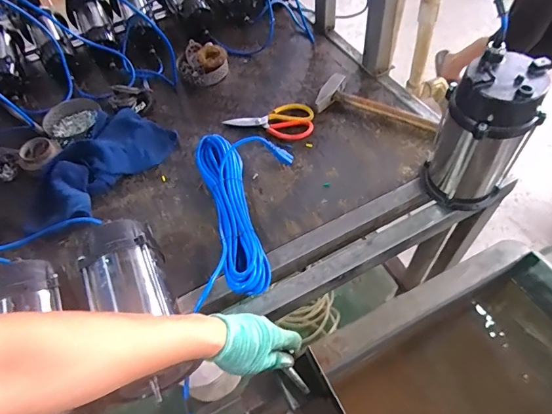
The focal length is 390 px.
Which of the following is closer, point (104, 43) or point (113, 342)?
point (113, 342)

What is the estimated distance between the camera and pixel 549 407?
0.651 metres

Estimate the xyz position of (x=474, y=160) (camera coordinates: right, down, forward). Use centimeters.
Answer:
(33.1, -7.8, 64.8)

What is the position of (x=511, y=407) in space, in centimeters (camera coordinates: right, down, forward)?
(41.2, 35.0, 67.6)

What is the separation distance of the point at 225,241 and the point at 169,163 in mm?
285

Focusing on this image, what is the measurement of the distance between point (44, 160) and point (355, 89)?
0.723 metres

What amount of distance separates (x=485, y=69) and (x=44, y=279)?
2.355ft

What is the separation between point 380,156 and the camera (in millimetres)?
811

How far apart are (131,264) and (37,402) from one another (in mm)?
260

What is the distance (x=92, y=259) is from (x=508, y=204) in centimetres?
156.7

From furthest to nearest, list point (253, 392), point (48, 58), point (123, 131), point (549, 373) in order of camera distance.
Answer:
1. point (48, 58)
2. point (123, 131)
3. point (549, 373)
4. point (253, 392)

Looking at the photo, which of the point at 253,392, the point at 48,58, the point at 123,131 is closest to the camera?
the point at 253,392

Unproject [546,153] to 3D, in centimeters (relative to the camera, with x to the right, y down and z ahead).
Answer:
(117.8, -23.3, 168.7)

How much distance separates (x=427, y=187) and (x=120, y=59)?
2.725ft

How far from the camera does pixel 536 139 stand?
1.718 m

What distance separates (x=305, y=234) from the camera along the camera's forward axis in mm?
718

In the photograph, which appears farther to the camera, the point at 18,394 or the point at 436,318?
the point at 436,318

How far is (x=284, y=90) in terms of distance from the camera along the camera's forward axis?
0.964 m

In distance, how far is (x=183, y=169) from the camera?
0.830m

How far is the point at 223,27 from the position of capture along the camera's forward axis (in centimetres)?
112.0

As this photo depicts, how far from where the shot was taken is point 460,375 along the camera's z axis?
2.352ft

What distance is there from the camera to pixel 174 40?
1.132 m

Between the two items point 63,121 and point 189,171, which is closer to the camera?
point 189,171
